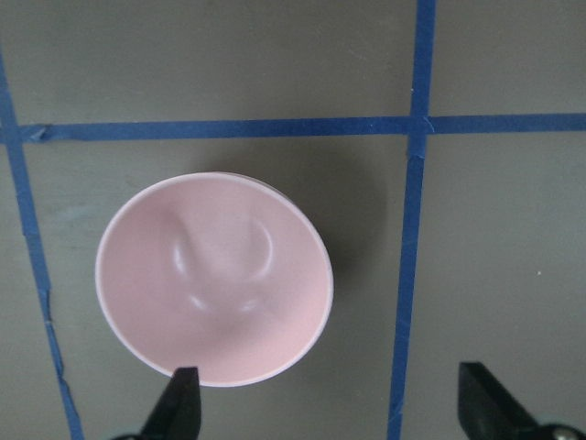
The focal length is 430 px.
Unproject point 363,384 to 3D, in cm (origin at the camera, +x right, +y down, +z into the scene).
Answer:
(4.8, 11.3, 29.5)

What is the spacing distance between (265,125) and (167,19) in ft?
0.244

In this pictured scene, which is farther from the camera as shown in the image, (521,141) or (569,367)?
(569,367)

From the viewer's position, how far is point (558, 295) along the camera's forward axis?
269 mm

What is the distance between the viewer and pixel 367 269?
26.7 cm

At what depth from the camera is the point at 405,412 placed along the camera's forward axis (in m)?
0.302

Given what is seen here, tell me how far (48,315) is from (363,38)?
264 mm

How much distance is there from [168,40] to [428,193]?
16.8 cm

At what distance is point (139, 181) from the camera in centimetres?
25.3

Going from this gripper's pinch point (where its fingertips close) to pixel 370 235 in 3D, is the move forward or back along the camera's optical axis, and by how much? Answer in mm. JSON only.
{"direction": "forward", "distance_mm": 99}

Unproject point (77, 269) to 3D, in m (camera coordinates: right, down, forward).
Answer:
(-0.140, 0.031, 0.273)

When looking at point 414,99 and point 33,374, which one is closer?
point 414,99

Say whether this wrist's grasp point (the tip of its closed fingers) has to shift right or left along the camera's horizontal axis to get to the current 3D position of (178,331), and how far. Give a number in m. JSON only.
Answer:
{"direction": "left", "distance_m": 0.080}

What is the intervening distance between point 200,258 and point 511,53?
0.686ft

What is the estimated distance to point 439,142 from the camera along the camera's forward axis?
24.0 centimetres

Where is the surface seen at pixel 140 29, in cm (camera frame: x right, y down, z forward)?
(-8.2, -10.2, 22.5)

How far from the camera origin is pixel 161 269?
252mm

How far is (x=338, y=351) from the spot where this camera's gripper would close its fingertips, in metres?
0.132

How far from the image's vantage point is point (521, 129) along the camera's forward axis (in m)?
0.236

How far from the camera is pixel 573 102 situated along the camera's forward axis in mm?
231

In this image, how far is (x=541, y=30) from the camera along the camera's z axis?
22.0cm

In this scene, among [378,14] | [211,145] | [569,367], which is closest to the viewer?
[378,14]

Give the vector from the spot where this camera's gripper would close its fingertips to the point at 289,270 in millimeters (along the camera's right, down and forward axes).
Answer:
(-15, -29, 88)

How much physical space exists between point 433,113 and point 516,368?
18.4cm

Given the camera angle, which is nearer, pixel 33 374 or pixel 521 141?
pixel 521 141

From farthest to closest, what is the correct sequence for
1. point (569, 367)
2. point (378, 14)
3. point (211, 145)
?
1. point (569, 367)
2. point (211, 145)
3. point (378, 14)

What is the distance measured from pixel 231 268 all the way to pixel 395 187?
0.363 feet
